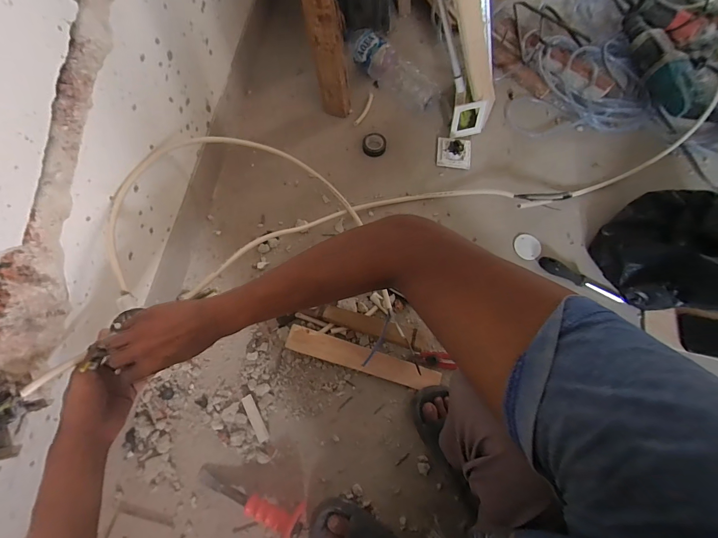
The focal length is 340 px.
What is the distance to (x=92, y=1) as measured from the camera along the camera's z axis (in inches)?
17.40

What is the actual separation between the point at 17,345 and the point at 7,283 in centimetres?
7.9

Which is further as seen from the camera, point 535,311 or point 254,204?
point 254,204

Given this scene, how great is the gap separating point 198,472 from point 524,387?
0.640 m

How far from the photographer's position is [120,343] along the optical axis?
0.401 meters

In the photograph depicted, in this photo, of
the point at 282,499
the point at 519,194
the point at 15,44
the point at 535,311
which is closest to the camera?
the point at 535,311

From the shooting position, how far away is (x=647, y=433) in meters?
0.160

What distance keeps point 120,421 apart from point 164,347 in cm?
12.1

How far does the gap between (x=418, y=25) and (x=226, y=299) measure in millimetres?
956

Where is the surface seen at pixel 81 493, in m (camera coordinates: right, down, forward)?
(-0.281, 0.228, 0.350)

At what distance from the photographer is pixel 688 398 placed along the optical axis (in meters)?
0.163

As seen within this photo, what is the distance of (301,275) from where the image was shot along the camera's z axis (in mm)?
371

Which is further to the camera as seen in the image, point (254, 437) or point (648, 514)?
point (254, 437)

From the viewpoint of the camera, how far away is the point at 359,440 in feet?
2.124

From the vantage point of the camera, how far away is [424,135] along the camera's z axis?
2.826 feet

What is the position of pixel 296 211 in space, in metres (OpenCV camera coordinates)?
(-0.146, -0.134, 0.796)

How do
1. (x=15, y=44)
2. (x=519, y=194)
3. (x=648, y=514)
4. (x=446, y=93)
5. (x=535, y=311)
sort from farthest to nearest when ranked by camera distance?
1. (x=446, y=93)
2. (x=519, y=194)
3. (x=15, y=44)
4. (x=535, y=311)
5. (x=648, y=514)

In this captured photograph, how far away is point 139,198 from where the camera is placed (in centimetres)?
56.3

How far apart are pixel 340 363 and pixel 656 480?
559 mm

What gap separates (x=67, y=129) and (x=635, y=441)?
2.028ft

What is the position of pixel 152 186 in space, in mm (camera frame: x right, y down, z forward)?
(-351, -141, 586)

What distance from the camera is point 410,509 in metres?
0.616
